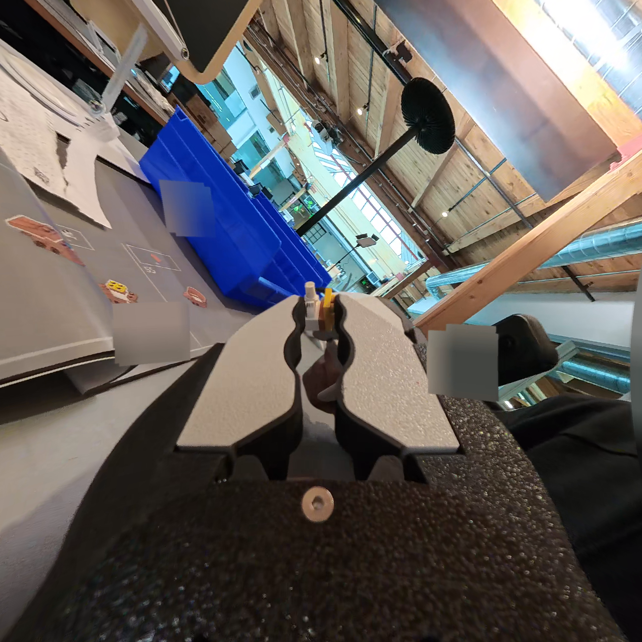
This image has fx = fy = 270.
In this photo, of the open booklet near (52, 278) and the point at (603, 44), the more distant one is the point at (603, 44).
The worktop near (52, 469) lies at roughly 102 millimeters from the camera.
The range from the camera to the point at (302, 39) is 4767 millimeters.
